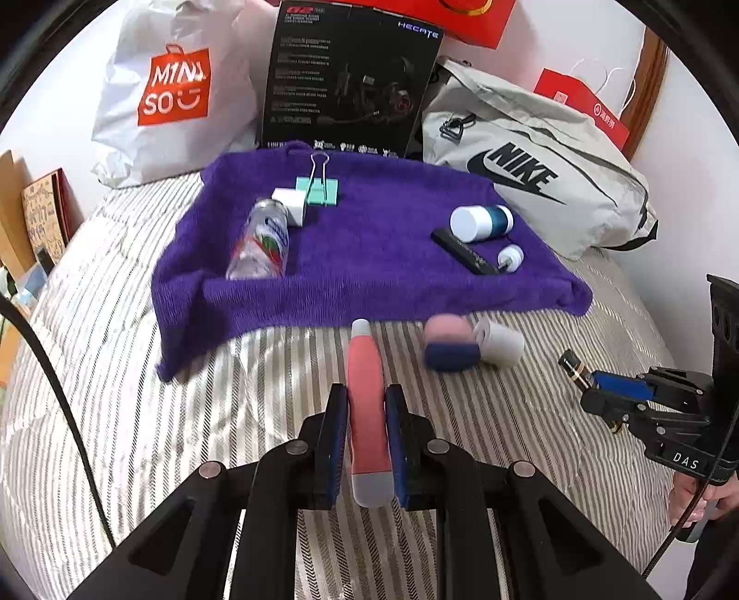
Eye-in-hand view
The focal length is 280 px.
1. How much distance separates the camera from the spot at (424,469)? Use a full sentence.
The distance from the camera to the spot at (424,469) is 2.9 inches.
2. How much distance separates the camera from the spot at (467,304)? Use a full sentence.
The distance from the camera to the spot at (467,304) is 7.7 inches.
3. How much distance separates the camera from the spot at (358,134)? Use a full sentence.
The distance from the camera to the spot at (358,134) is 13.0 inches.
